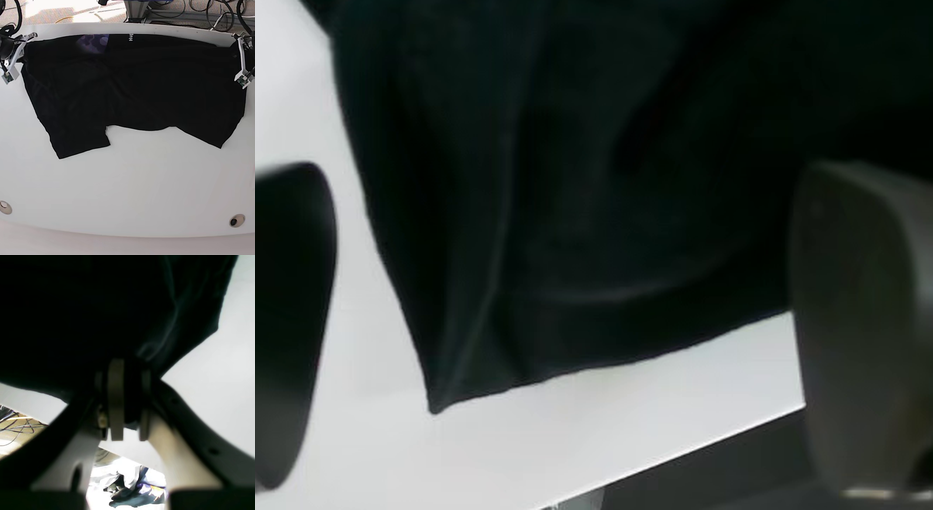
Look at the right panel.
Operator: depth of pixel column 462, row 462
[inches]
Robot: 7.3 inches
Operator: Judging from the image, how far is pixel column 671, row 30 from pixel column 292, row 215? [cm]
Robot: 5.3 centimetres
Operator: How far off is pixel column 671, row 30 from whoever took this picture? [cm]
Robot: 10.0 centimetres
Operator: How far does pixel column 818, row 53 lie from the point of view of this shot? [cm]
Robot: 10.3 centimetres
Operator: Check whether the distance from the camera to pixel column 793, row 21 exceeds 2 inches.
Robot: yep
